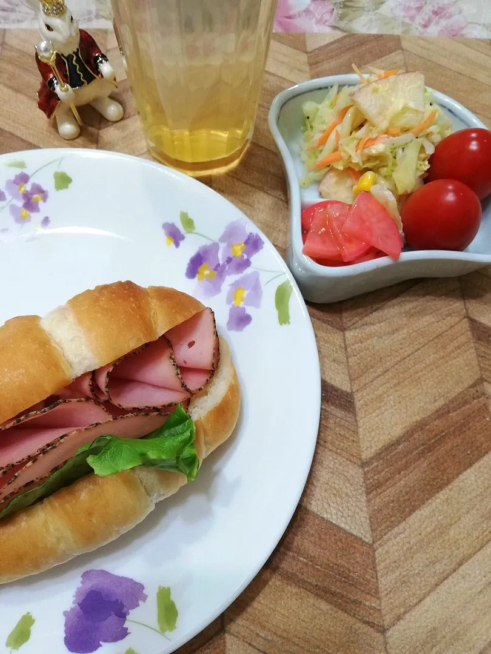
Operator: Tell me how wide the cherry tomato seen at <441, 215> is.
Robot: The cherry tomato seen at <441, 215>: about 2.9 centimeters.
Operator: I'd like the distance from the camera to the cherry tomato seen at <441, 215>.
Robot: Around 24.4 centimeters.
